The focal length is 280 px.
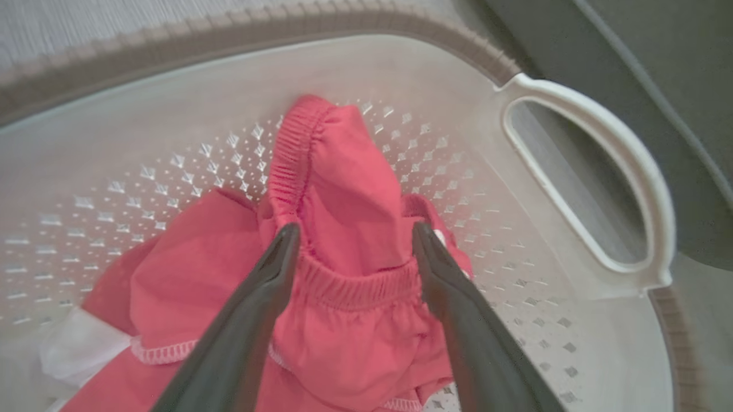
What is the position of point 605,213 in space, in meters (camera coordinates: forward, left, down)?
(0.377, -0.334, 0.021)

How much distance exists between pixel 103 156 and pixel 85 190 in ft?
0.064

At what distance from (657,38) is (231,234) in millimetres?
402

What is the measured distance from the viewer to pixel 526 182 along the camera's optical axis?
0.497 ft

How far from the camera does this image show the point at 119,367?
12.2 centimetres

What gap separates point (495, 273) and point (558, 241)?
0.050 meters

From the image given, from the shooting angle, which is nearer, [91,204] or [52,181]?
[52,181]

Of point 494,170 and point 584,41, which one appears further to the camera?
point 584,41

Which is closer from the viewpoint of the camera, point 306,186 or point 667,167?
point 306,186

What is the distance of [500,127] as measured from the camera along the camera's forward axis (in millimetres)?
147

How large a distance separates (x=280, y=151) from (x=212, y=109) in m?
0.034

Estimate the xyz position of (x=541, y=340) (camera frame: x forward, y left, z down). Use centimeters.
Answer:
(16.4, -10.6, 8.6)

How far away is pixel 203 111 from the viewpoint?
121 millimetres

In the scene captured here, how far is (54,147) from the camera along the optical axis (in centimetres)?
9.2

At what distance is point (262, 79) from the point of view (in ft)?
0.408

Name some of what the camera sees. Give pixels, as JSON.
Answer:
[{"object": "red clothing", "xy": [343, 188]}]

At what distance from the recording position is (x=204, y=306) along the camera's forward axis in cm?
14.7

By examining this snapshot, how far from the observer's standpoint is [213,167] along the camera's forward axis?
0.489ft
